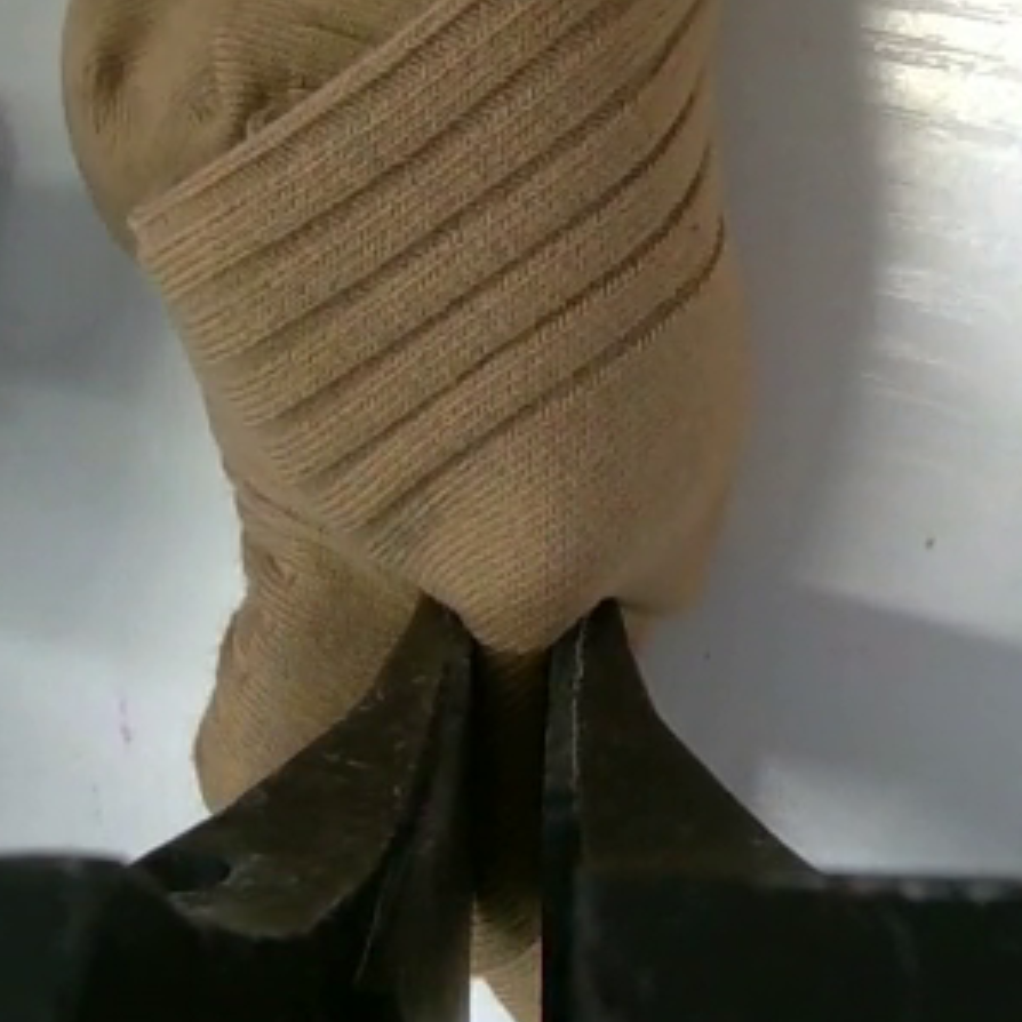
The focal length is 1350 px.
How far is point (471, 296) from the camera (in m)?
0.119
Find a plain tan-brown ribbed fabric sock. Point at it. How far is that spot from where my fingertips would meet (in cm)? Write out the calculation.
Where the fingertips would meet: at (525, 623), depth ≈ 14.9 cm
Plain tan-brown ribbed fabric sock: at (481, 461), depth ≈ 12.2 cm
Ahead = object depth - fingertip depth = 12.2 - 14.9 = -2.7 cm
Right of the fingertips ≈ -0.3 cm
Down from the fingertips ≈ -1.8 cm
Straight-line distance = √(ahead² + right² + down²) = √((-2.7)² + (-0.3)² + (-1.8)²) = 3.3 cm
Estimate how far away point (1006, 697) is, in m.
0.142
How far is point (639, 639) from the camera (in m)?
0.153
